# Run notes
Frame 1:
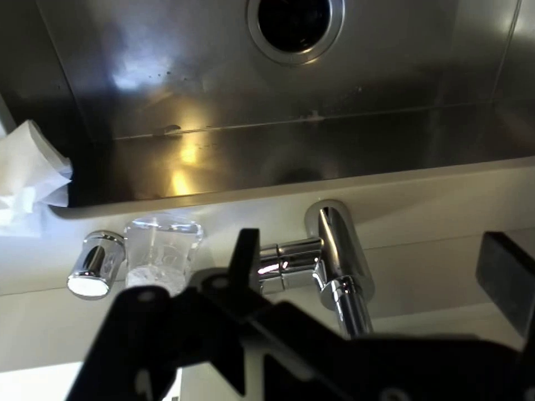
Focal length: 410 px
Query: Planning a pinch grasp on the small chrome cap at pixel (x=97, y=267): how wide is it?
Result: 41 millimetres
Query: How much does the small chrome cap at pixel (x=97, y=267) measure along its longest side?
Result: 72 millimetres
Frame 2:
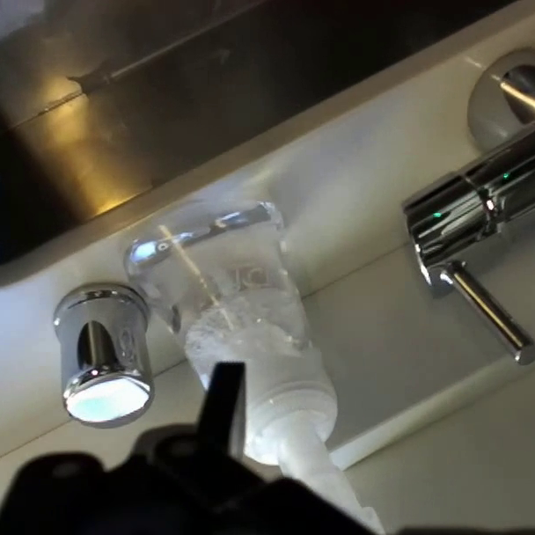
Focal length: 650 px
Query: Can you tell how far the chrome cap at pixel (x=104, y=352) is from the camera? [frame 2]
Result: 299 millimetres
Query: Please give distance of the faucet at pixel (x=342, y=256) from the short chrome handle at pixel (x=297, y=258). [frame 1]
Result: 43 millimetres
